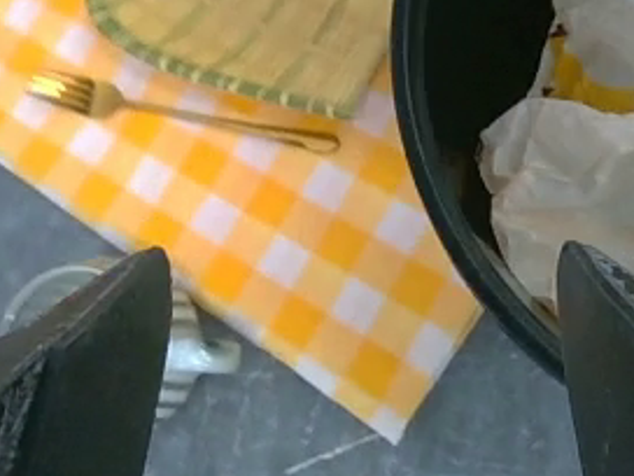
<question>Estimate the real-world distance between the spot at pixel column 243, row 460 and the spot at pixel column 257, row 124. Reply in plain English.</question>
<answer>19.6 cm</answer>
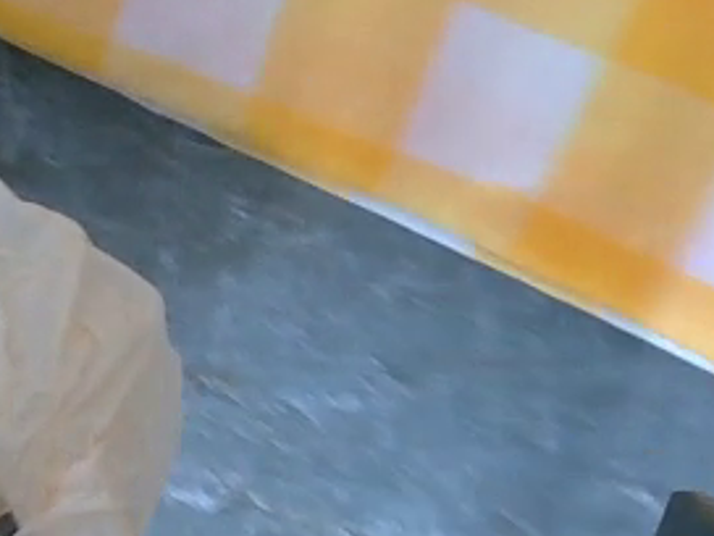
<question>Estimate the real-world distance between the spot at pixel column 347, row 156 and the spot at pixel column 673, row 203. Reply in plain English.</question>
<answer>5.5 cm</answer>
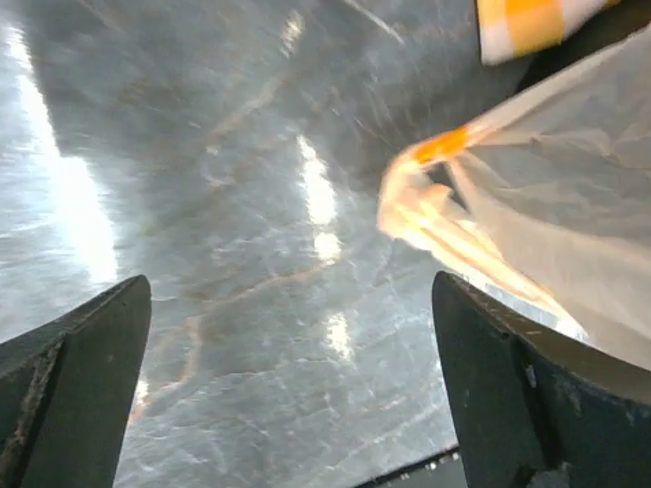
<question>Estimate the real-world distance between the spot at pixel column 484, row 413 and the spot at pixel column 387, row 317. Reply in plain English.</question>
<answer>20.9 cm</answer>
